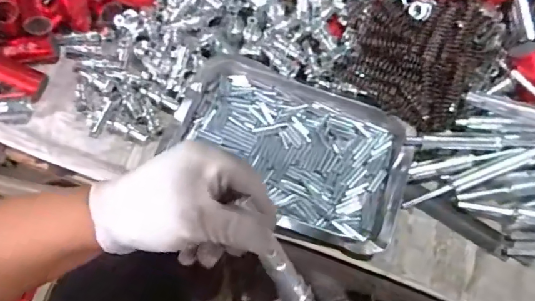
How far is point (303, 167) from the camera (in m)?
0.47
